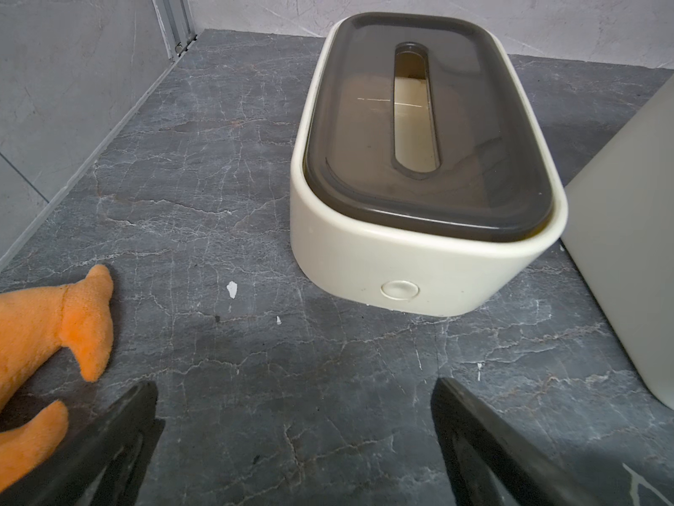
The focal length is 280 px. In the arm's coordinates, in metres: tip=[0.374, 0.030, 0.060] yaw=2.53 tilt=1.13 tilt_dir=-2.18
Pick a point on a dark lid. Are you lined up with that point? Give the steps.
Dark lid: pixel (458, 181)
Where the gripper would land if lowered vertically: (298, 423)
Offset right in the image ≈ 0.072 m
Offset up in the image ≈ 0.077 m
Image right, in the arm's axes = (cos(yaw), sin(yaw)) = (cos(2.53), sin(2.53)) = (-0.819, 0.574)
Image up, in the arm's axes = (-sin(yaw), cos(yaw)) = (-0.574, -0.819)
Move = offset right · image right + offset up · image up = 0.072 · (-0.819, 0.574) + 0.077 · (-0.574, -0.819) = (-0.103, -0.022) m
Goal = tip + move = (0.374, 0.030) + (-0.103, -0.022) = (0.271, 0.008) m
Distance to move = √((-0.103)² + (-0.022)²) = 0.105 m
Lined up (within 0.02 m)? 0.105 ≥ 0.02, so no
